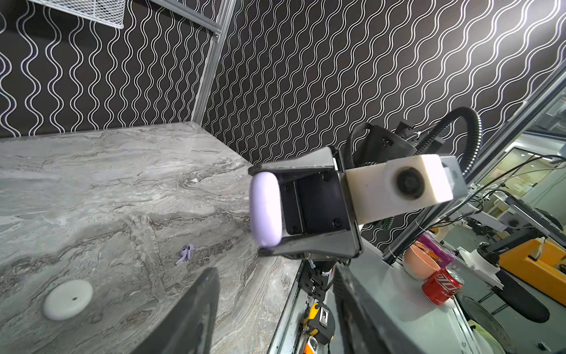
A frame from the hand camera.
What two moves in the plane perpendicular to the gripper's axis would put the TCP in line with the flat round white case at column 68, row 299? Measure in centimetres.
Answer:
Left: 29.7 centimetres, down: 20.0 centimetres.
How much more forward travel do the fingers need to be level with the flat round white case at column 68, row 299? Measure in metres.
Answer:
0.114 metres.
